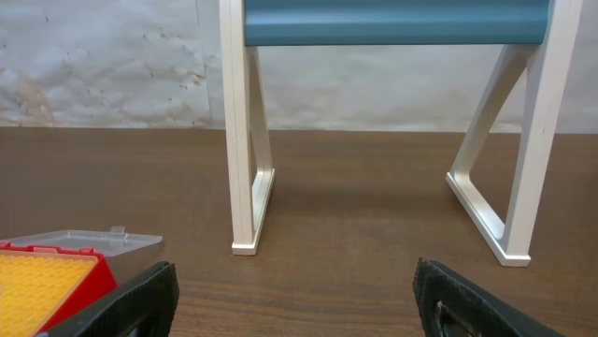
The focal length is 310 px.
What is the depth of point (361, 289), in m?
0.30
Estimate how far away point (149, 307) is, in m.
0.08
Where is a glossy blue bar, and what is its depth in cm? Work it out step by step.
Pixel: (285, 22)
Edge pixels: (245, 22), (547, 22)
Apparent size = 547 - 245 = 302 px
Physical size ≈ 25.8 cm
Depth = focal length * physical size / apparent size = 310 * 25.8 / 302 = 26.5 cm
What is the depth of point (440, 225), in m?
0.38
